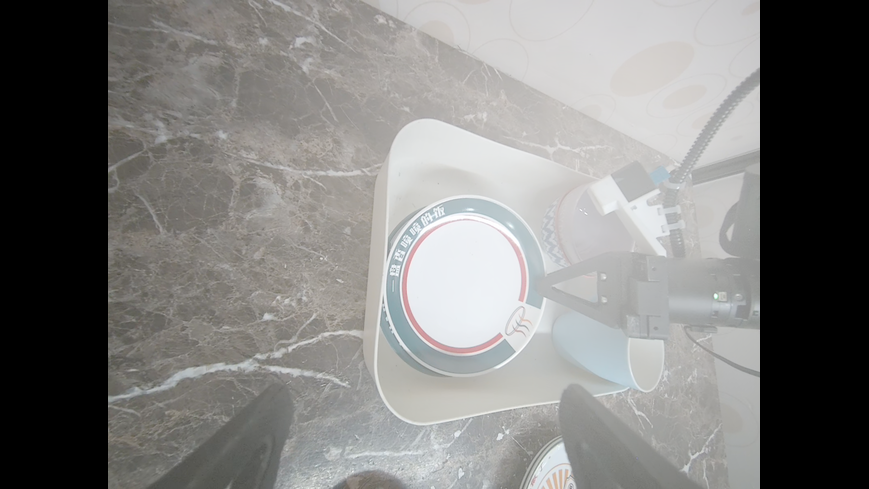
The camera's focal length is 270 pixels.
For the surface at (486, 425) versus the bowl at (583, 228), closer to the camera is the surface at (486, 425).
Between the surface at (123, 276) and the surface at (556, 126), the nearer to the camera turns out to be the surface at (123, 276).
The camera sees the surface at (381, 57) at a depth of 335 mm.
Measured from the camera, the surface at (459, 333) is 303 mm away.
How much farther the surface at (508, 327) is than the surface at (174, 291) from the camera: 98 mm.
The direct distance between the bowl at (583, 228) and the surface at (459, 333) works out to 234 mm.
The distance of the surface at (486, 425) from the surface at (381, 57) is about 441 mm.
